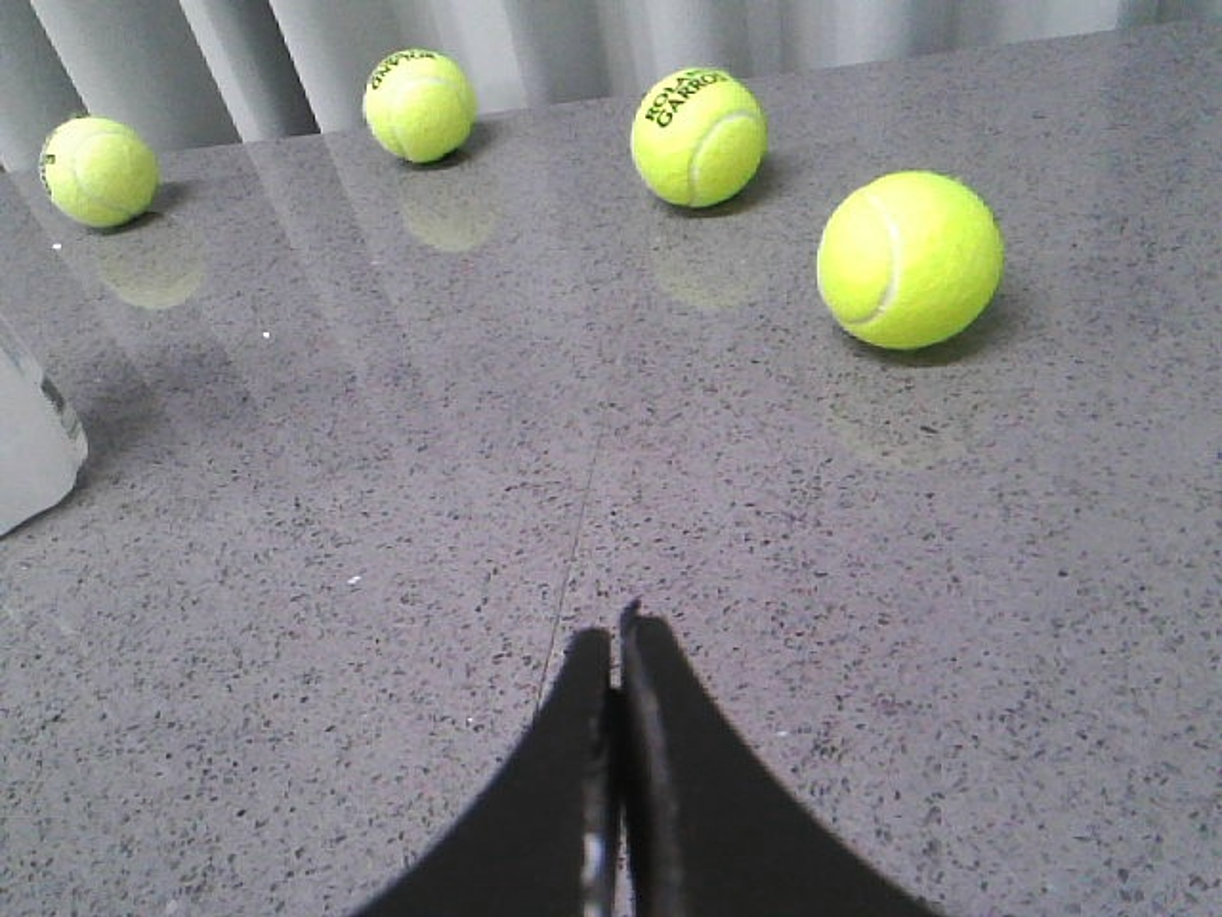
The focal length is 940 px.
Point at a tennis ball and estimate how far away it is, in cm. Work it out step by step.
Pixel: (909, 247)
Opposite edges: (818, 260), (1001, 260)
Size in pixels = 1001 - 818 = 183 px
Physical size ≈ 6.5 cm
Distance = focal length × physical size / size in pixels = 940 × 6.5 / 183 = 33.4 cm
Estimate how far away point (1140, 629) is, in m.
0.263
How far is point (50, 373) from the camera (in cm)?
48.7
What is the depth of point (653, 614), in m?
0.297
